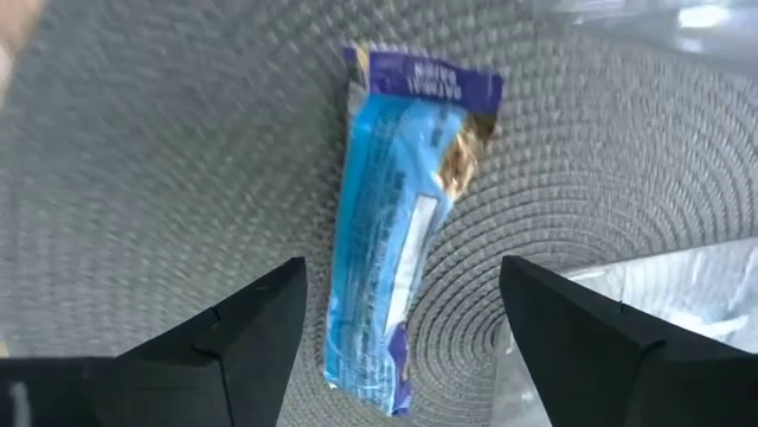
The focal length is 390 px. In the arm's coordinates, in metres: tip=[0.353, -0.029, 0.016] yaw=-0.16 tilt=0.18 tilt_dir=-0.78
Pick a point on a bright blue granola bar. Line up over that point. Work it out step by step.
Bright blue granola bar: at (404, 178)
Going straight down, the gripper lands at: (405, 258)
Error right in the image ≈ -0.001 m
Error up in the image ≈ 0.026 m
Image right, in the arm's axes = (cos(yaw), sin(yaw)) = (cos(-0.16), sin(-0.16)) = (0.987, -0.159)
Image up, in the arm's axes = (-sin(yaw), cos(yaw)) = (0.159, 0.987)
Move = error right × image right + error up × image up = -0.001 × (0.987, -0.159) + 0.026 × (0.159, 0.987) = (0.003, 0.026) m
Target = tip + move = (0.353, -0.029) + (0.003, 0.026) = (0.356, -0.003) m
Length of the move = √(0.003² + 0.026²) = 0.026 m
Lined up to begin with (within 0.02 m)? 0.026 ≥ 0.02, so no
